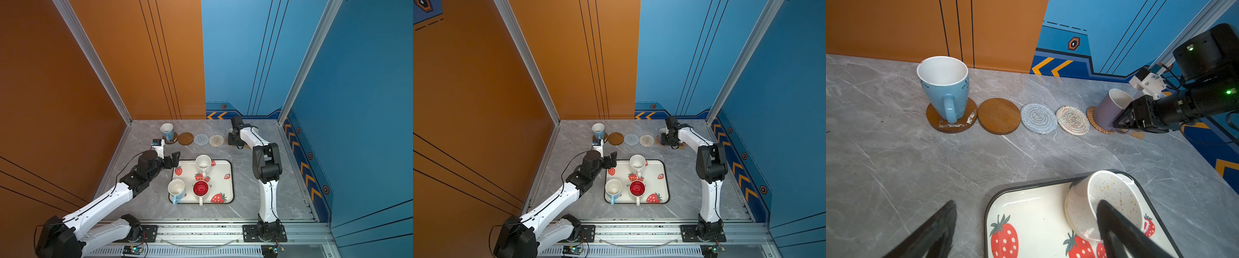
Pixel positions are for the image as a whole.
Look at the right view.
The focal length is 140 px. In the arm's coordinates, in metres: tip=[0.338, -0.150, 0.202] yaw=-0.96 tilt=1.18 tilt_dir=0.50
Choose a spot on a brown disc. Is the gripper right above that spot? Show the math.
Brown disc: at (935, 120)
Going straight down, the gripper lands at: (996, 238)
Gap right in the picture ≈ -0.157 m
Gap up in the picture ≈ 0.194 m
Picture right, in the arm's axes = (cos(yaw), sin(yaw)) = (cos(-0.96), sin(-0.96)) = (0.574, -0.819)
Picture up, in the arm's axes = (-sin(yaw), cos(yaw)) = (0.819, 0.574)
Move = gap right × picture right + gap up × picture up = -0.157 × (0.574, -0.819) + 0.194 × (0.819, 0.574) = (0.069, 0.240) m
Target = tip + move = (0.338, -0.150) + (0.069, 0.240) = (0.407, 0.090) m
Distance to move = √(0.069² + 0.240²) = 0.250 m
Lined up (within 0.02 m)? 0.250 ≥ 0.02, so no
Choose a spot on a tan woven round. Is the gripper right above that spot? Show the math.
Tan woven round: at (1091, 116)
Going straight down, the gripper lands at: (996, 238)
Gap right in the picture ≈ 0.266 m
Gap up in the picture ≈ 0.302 m
Picture right, in the arm's axes = (cos(yaw), sin(yaw)) = (cos(-0.96), sin(-0.96)) = (0.574, -0.819)
Picture up, in the arm's axes = (-sin(yaw), cos(yaw)) = (0.819, 0.574)
Move = gap right × picture right + gap up × picture up = 0.266 × (0.574, -0.819) + 0.302 × (0.819, 0.574) = (0.400, -0.045) m
Target = tip + move = (0.338, -0.150) + (0.400, -0.045) = (0.738, -0.195) m
Distance to move = √(0.400² + (-0.045)²) = 0.403 m
Lined up (within 0.02 m)? 0.403 ≥ 0.02, so no
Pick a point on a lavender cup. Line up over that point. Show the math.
Lavender cup: at (1105, 109)
Going straight down, the gripper lands at: (996, 238)
Gap right in the picture ≈ 0.264 m
Gap up in the picture ≈ 0.273 m
Picture right, in the arm's axes = (cos(yaw), sin(yaw)) = (cos(-0.96), sin(-0.96)) = (0.574, -0.819)
Picture up, in the arm's axes = (-sin(yaw), cos(yaw)) = (0.819, 0.574)
Move = gap right × picture right + gap up × picture up = 0.264 × (0.574, -0.819) + 0.273 × (0.819, 0.574) = (0.375, -0.060) m
Target = tip + move = (0.338, -0.150) + (0.375, -0.060) = (0.713, -0.210) m
Distance to move = √(0.375² + (-0.060)²) = 0.380 m
Lined up to begin with (within 0.02 m)? 0.380 ≥ 0.02, so no
